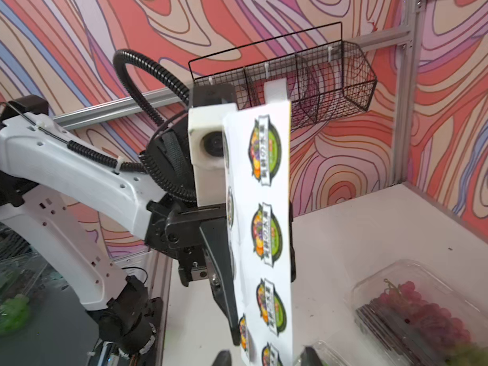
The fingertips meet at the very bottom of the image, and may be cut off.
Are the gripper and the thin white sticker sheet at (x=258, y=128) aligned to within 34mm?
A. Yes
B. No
B
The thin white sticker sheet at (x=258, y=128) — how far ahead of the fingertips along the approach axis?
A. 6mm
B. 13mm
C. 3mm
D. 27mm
D
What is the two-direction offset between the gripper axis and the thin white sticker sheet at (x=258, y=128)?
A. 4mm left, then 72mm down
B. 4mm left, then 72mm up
B
